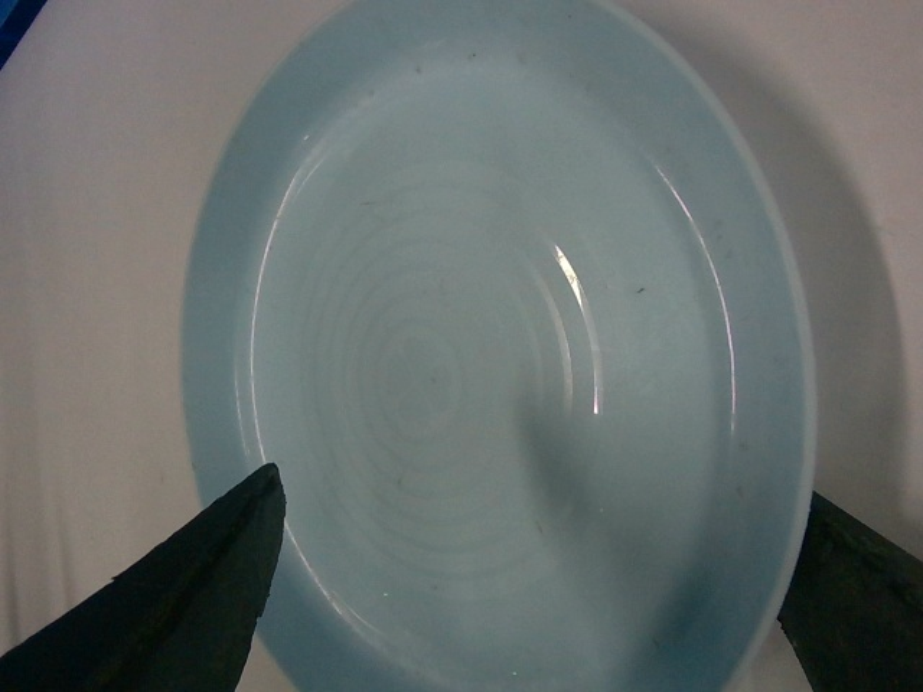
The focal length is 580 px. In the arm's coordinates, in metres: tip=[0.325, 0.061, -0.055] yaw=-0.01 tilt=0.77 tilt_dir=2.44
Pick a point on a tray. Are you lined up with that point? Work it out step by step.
Tray: at (505, 345)
Going straight down, the gripper lands at: (582, 466)
Gap right in the picture ≈ -0.020 m
Gap up in the picture ≈ 0.024 m
Picture right, in the arm's axes = (cos(yaw), sin(yaw)) = (cos(-0.01), sin(-0.01)) = (1.000, -0.010)
Picture up, in the arm's axes = (-sin(yaw), cos(yaw)) = (0.010, 1.000)
Move = gap right * picture right + gap up * picture up = -0.020 * (1.000, -0.010) + 0.024 * (0.010, 1.000) = (-0.020, 0.024) m
New position = tip + move = (0.325, 0.061) + (-0.020, 0.024) = (0.305, 0.085) m
Distance to move = sqrt((-0.020)^2 + 0.024^2) = 0.031 m
Lined up (within 0.02 m)? 0.031 >= 0.02, so no
